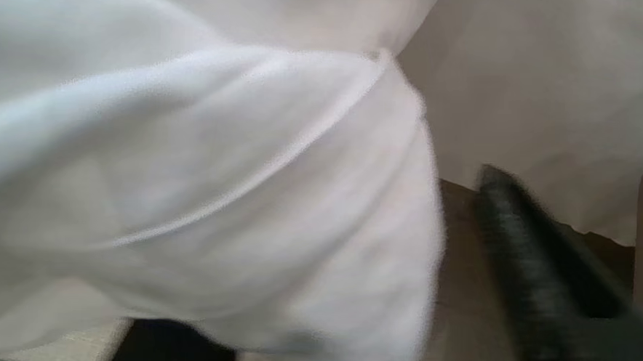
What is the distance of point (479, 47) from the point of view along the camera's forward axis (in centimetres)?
20.7

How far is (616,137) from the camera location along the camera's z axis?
8.80 inches

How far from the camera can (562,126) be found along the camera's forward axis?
0.749ft

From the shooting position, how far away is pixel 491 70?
21.2 centimetres

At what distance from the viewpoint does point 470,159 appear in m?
0.28

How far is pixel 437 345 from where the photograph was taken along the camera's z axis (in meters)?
0.68

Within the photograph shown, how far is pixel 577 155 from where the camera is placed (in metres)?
0.24

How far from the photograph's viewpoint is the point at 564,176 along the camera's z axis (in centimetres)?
26.5

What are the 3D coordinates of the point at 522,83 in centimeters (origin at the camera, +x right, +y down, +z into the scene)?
(9.0, -4.4, 21.2)

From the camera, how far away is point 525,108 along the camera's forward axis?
22.6 centimetres

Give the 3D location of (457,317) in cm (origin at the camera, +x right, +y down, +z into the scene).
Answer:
(20.1, 20.3, 68.9)
